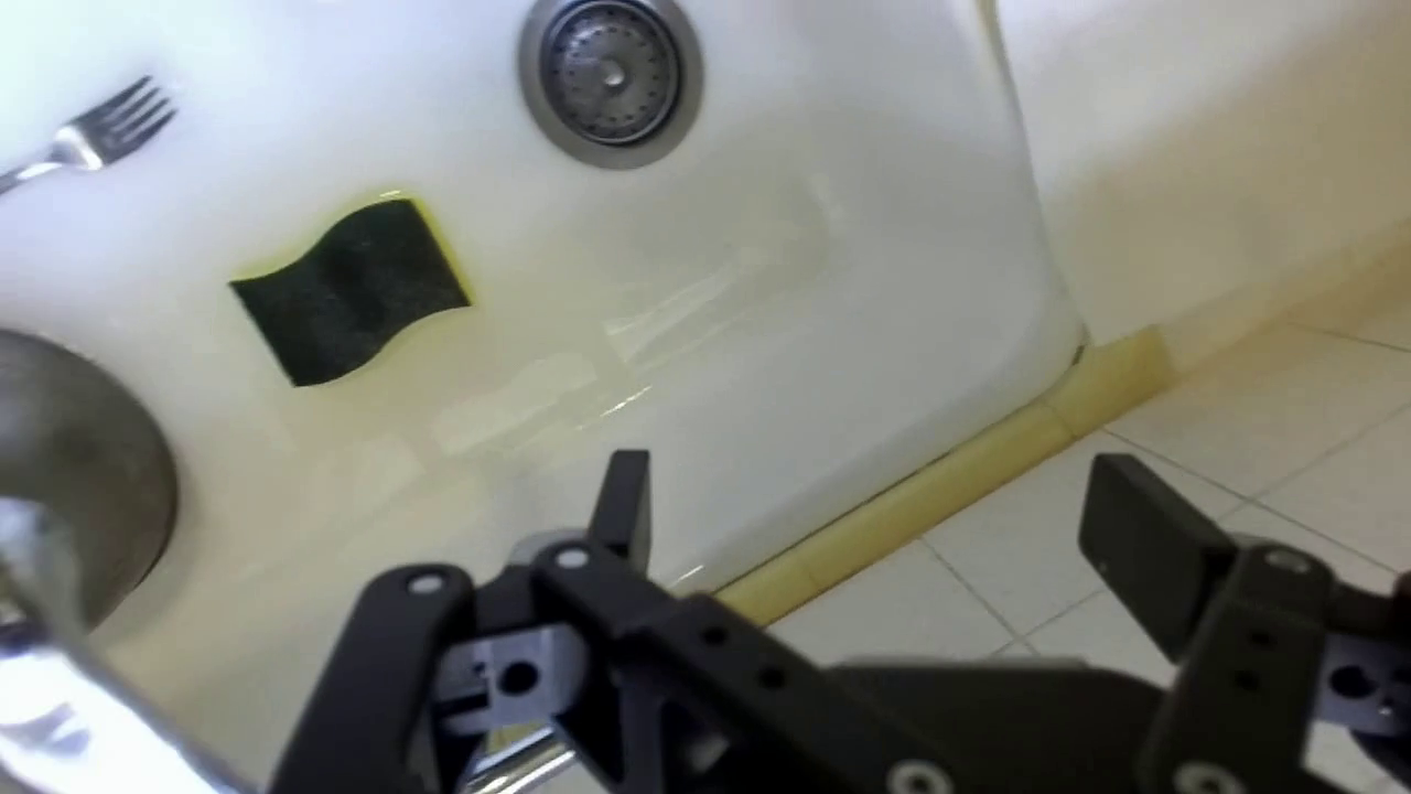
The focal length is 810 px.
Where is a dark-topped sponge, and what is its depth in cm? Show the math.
Position in the image: (351, 291)
Edge pixels: (266, 341), (436, 243)
Size in pixels = sqrt((436 - 266)^2 + (341 - 243)^2) = 196 px
True size ≈ 11.3 cm
Distance = focal length * true size / size in pixels = 810 * 11.3 / 196 = 46.7 cm
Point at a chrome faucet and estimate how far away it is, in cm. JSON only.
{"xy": [72, 717], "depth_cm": 15.0}
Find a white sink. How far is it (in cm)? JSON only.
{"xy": [937, 222], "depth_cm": 46.0}
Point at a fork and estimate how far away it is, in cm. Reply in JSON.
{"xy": [105, 127], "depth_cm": 43.4}
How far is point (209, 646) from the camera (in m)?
0.529
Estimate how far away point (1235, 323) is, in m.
0.409
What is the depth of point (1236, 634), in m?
0.093
